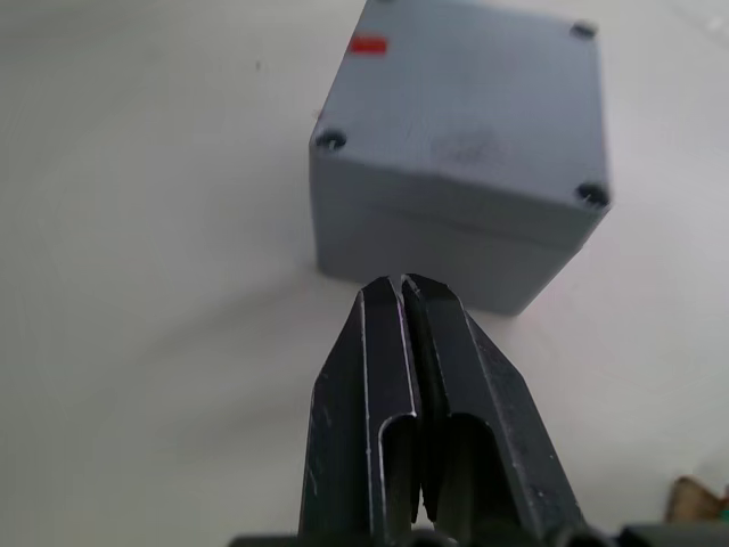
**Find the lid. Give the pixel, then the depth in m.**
(x=461, y=105), 0.114m

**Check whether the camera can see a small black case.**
No

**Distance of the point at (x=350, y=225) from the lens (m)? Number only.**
0.125

